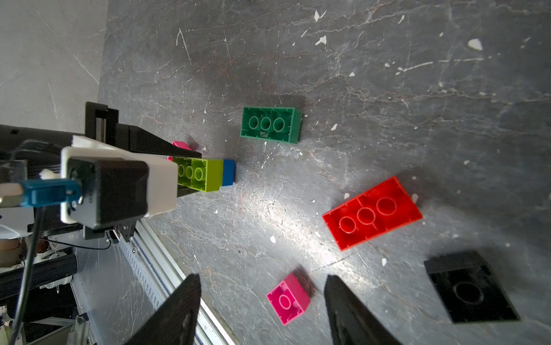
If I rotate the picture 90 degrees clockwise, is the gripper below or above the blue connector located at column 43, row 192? below
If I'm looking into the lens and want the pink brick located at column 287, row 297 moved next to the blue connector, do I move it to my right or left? right
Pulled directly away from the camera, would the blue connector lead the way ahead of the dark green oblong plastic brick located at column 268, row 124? no
